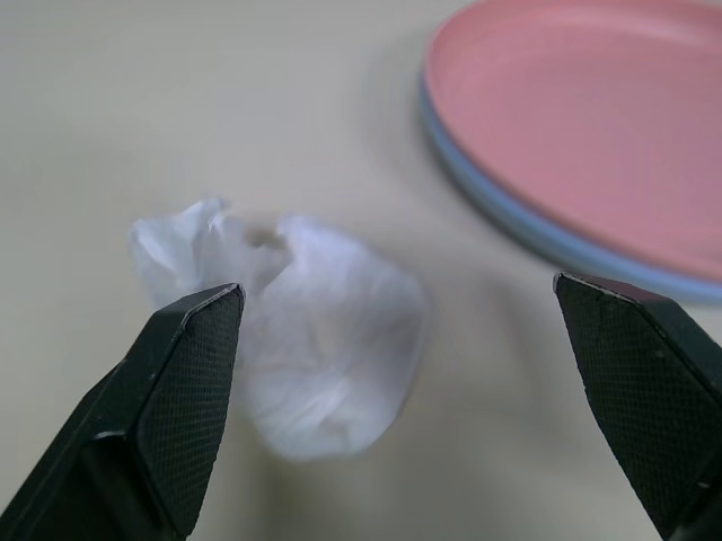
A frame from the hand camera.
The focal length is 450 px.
[INFO] estimated 3D distance, the surface at 491,83 to the crumpled white wad at pixel 306,331: 148 millimetres
[INFO] the surface at 390,241 depth value: 155 millimetres
[INFO] further back: the crumpled white wad at pixel 306,331 or the surface at 208,422: the crumpled white wad at pixel 306,331
[INFO] straight-line distance the surface at 208,422 to the surface at 112,442: 22 millimetres
[INFO] range the surface at 333,485 to the surface at 390,241: 80 millimetres
[INFO] the surface at 345,516-the surface at 491,83 closer to camera: the surface at 345,516
